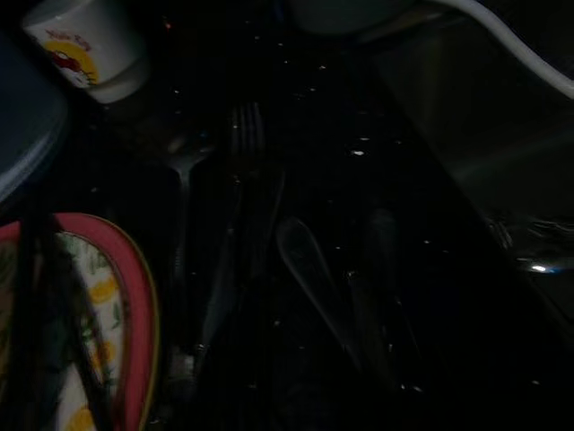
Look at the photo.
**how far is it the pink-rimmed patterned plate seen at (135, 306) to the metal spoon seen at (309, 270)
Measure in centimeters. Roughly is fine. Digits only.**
9

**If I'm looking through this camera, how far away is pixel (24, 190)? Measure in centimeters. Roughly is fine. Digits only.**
30

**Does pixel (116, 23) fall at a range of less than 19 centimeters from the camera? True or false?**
false

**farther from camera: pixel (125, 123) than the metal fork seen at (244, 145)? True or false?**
true

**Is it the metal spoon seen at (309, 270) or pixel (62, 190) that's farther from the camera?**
pixel (62, 190)

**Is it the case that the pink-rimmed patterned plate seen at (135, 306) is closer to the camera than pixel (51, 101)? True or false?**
true

